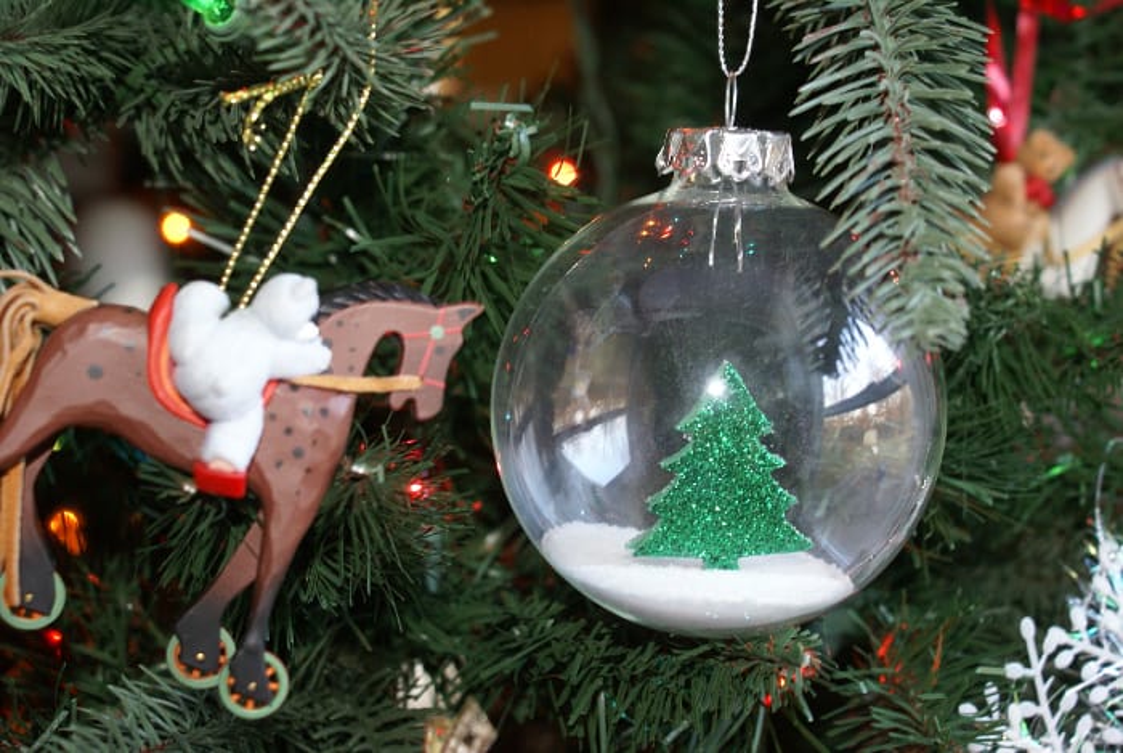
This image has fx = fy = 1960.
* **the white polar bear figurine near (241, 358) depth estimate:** 33cm.
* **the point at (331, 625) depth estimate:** 40cm.
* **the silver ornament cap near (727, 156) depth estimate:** 36cm.
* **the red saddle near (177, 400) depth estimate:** 33cm.
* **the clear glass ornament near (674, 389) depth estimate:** 34cm.
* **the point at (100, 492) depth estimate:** 42cm.
